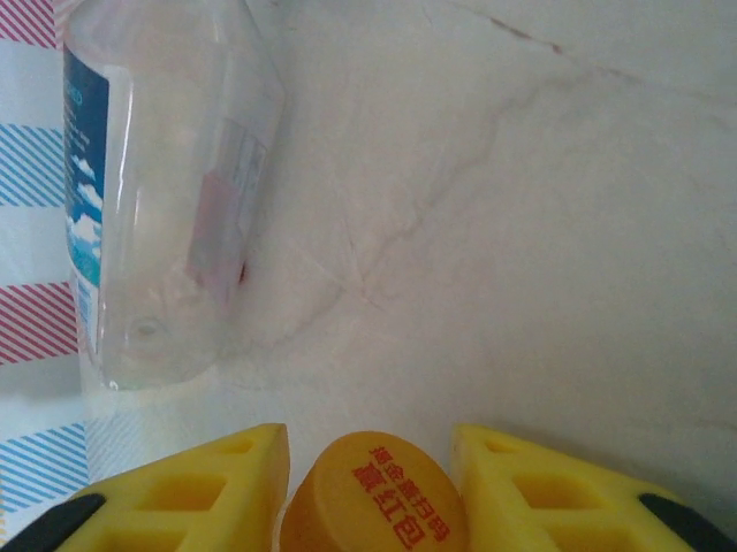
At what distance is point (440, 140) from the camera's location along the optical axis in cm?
9.8

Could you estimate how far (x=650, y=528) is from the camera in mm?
55

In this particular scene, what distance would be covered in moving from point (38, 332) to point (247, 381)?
470 millimetres

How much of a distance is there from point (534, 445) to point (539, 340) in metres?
0.02

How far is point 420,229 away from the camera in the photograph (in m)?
0.10

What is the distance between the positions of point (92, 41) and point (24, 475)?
596 millimetres

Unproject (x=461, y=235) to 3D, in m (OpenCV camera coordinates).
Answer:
(0.021, -0.009, 0.096)

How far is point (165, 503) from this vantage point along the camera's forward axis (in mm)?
70

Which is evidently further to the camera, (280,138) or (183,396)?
(183,396)

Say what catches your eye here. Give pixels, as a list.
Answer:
- clear blue-labelled bottle (162, 196)

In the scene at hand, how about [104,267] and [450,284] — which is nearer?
[450,284]

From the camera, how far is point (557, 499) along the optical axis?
0.07 metres

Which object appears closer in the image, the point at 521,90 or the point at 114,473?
the point at 521,90

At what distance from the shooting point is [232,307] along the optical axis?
179mm

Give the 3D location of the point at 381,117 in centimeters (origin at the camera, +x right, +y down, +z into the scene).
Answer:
(0.5, -3.9, 11.1)

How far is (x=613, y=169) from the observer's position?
0.236 ft

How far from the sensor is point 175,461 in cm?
7.3

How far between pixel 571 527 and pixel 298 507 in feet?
0.15
